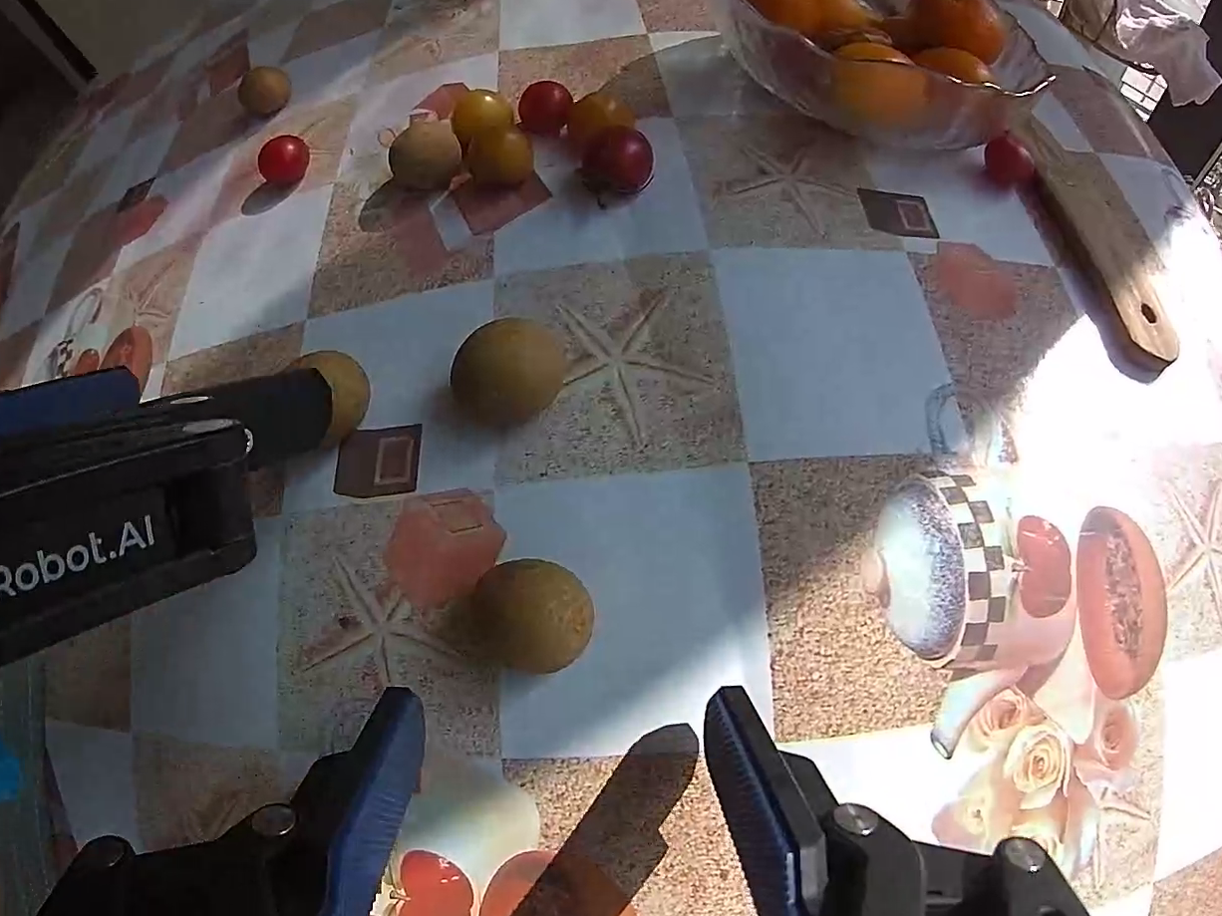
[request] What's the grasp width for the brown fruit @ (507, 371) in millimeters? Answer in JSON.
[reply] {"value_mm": 28}
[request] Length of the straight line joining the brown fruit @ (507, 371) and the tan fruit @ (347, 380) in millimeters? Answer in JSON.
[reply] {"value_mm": 45}
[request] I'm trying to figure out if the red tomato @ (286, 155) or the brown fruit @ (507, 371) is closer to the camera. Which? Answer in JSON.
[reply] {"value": "brown fruit"}
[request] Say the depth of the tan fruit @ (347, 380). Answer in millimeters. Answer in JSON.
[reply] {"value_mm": 149}
